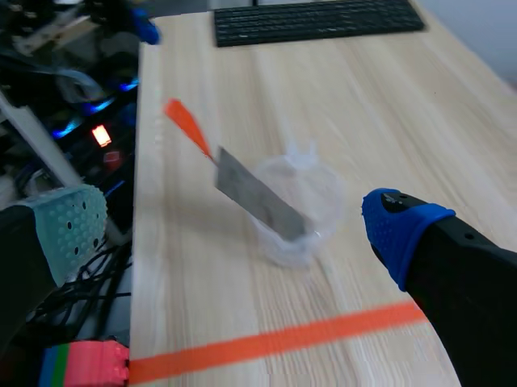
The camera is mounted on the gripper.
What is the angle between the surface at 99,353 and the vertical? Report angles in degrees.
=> 56
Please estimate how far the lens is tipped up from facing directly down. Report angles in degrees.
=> 35
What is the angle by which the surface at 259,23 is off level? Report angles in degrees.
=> 2
